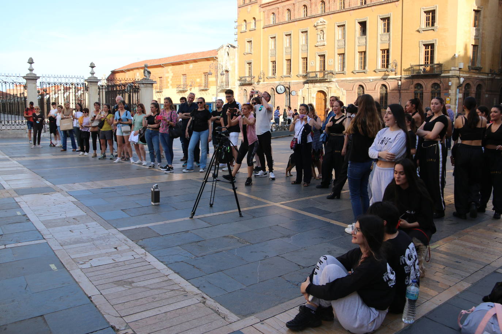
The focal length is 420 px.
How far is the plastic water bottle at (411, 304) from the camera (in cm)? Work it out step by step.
Edge pixels: (414, 279), (407, 324)
Real size ≈ 34.7 cm
Size in pixels = √((414 − 407)² + (324 − 279)²) = 46 px
Distance from the camera = focal length × real size / size in pixels = 420 × 34.7 / 46 = 316.8 cm
